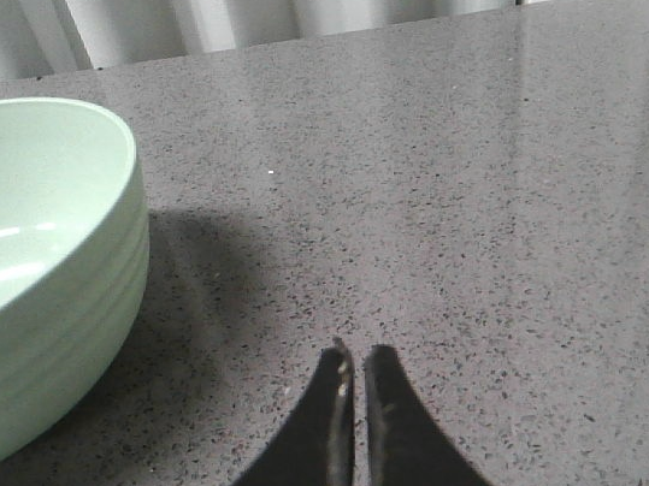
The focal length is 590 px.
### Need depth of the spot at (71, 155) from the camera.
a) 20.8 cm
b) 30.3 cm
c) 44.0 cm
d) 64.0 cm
b

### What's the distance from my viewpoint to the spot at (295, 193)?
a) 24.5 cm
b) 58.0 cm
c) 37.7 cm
c

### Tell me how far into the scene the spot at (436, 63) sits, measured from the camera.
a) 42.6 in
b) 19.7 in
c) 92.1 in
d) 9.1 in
b

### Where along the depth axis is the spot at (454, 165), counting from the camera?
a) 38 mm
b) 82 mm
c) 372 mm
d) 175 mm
c

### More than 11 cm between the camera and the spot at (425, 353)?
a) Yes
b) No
a

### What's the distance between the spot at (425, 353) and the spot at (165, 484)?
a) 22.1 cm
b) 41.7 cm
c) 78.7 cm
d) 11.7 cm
d

